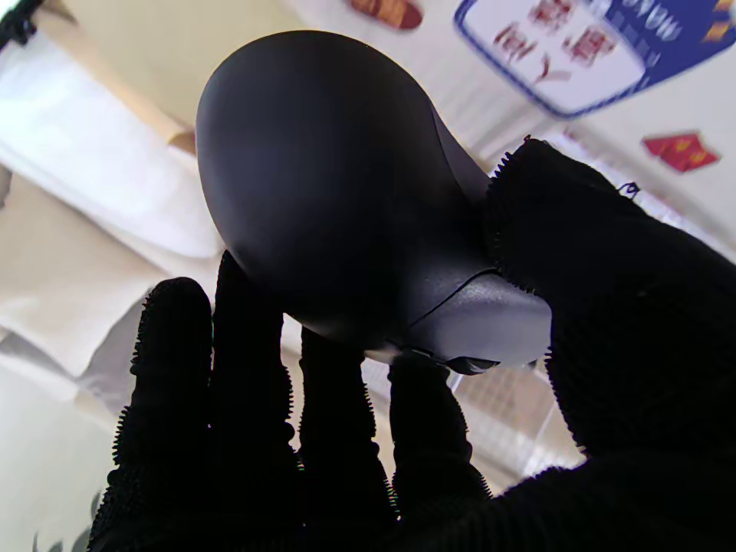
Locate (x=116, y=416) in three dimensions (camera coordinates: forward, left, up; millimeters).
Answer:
(549, 337, -188)

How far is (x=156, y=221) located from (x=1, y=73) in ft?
0.90

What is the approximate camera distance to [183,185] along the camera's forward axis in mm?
597

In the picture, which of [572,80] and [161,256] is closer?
[572,80]

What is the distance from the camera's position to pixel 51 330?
1.760 feet

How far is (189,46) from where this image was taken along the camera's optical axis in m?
0.34

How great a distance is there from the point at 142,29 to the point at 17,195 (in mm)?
344

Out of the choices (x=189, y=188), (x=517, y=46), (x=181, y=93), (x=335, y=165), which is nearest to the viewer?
(x=335, y=165)

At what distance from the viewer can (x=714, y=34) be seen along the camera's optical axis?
130 millimetres

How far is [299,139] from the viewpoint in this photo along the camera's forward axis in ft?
0.33

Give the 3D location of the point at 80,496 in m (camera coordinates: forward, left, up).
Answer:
(0.530, 0.376, -0.288)

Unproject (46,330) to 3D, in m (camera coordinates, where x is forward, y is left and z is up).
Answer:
(0.535, 0.423, -0.072)

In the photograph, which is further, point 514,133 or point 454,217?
point 514,133

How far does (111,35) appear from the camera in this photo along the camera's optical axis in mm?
411

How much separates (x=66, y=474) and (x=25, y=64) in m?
0.55

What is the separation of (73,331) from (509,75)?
59.8 centimetres

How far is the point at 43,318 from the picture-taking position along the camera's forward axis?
0.54 m

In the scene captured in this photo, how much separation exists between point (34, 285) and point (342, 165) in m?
0.61

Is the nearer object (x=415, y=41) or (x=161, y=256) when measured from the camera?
(x=415, y=41)

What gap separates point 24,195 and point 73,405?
290mm

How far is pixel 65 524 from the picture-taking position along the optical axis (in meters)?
0.52

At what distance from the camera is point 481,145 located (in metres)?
0.25

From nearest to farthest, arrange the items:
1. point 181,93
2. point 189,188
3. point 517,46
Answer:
point 517,46, point 181,93, point 189,188
